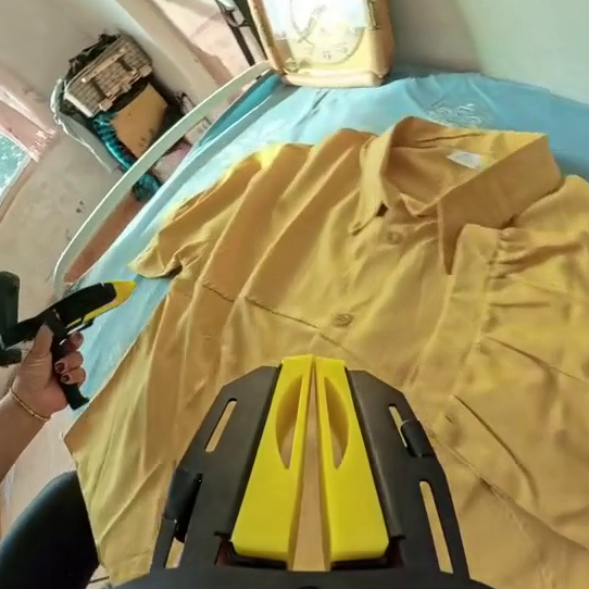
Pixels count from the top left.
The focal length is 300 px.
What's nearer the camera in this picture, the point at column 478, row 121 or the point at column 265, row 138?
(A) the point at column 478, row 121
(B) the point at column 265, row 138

(A) the point at column 478, row 121

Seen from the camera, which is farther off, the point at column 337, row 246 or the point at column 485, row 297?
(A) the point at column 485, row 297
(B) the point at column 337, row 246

(B) the point at column 337, row 246

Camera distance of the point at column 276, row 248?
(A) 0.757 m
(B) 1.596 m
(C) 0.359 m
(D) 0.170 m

(C) 0.359 m

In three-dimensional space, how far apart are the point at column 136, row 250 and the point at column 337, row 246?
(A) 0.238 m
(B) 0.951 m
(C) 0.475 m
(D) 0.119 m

(C) 0.475 m

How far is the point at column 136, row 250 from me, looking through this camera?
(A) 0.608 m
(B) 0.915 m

(A) 0.608 m

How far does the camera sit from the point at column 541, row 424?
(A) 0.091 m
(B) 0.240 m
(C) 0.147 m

(C) 0.147 m

